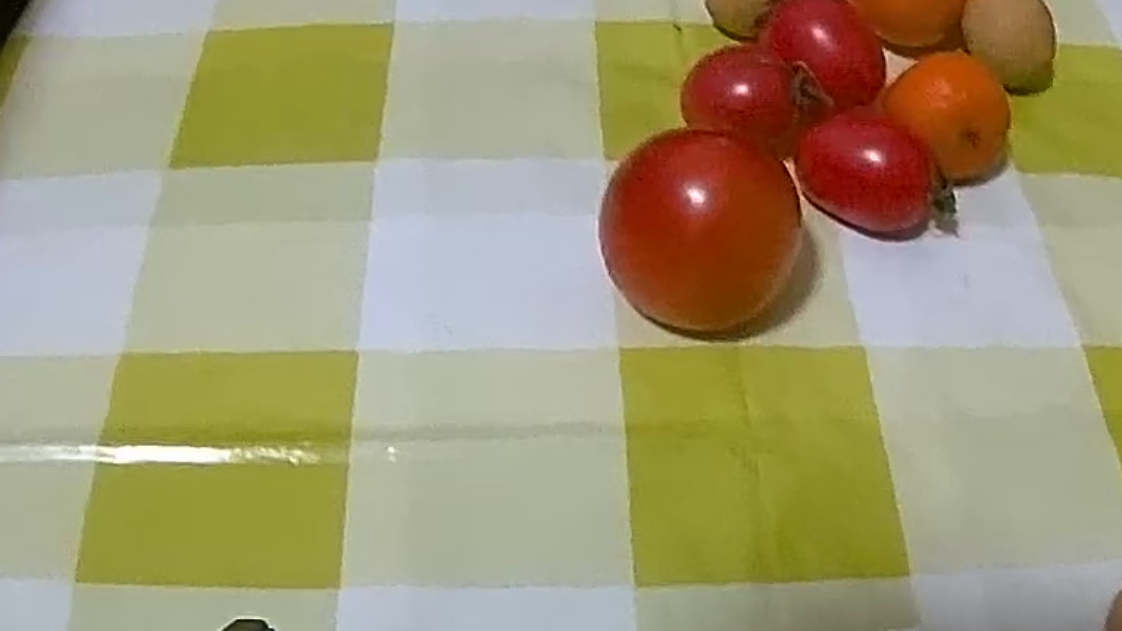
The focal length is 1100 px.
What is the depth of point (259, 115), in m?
0.27
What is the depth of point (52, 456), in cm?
21.4
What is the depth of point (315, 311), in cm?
23.7
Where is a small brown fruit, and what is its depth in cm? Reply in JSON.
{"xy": [1006, 21], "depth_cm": 27.2}
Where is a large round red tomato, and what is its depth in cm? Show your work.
Position in the image: (696, 212)
Endpoints: (700, 131), (700, 333)
Size in pixels = 333 - 131 = 202 px
Physical size ≈ 4.1 cm
Depth = focal length × physical size / size in pixels = 1100 × 4.1 / 202 = 22.3 cm
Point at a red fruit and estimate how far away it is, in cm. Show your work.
Position in the image: (818, 34)
Endpoints: (779, 2), (883, 87)
Size in pixels = √((883 - 779)² + (87 - 2)²) = 134 px
Physical size ≈ 3.4 cm
Depth = focal length × physical size / size in pixels = 1100 × 3.4 / 134 = 27.9 cm
